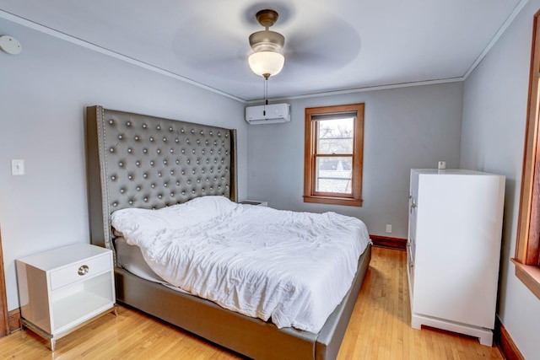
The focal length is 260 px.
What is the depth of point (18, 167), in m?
1.84
